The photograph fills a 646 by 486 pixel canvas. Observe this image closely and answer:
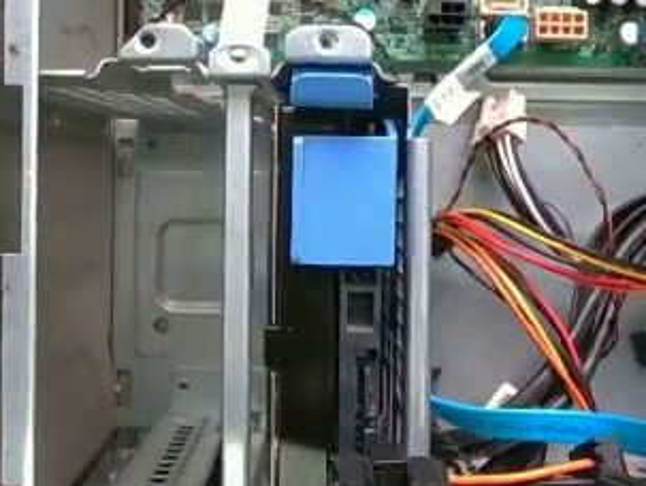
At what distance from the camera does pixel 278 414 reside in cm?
17.9

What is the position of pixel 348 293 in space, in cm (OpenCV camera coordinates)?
(0.5, 1.0, 17.7)

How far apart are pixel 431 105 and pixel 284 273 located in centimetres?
10.5

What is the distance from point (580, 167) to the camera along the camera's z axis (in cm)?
31.9

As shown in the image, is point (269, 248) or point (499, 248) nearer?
point (269, 248)

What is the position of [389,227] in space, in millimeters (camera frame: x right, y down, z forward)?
(13, -3, 172)

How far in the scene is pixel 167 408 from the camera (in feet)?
1.091

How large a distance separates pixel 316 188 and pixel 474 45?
161 mm

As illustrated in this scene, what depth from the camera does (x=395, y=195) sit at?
17.2 cm

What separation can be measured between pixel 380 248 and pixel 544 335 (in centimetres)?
10.8

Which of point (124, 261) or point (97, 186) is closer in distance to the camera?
point (97, 186)

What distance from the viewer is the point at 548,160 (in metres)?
0.319

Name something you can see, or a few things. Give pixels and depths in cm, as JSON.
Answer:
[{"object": "disk", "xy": [344, 284], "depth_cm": 17.7}]

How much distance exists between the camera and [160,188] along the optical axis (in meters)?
0.327

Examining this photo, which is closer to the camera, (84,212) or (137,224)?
(84,212)

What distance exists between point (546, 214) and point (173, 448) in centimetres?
14.9

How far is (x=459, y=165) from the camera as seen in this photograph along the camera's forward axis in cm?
31.9

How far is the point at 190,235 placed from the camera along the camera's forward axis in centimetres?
32.8
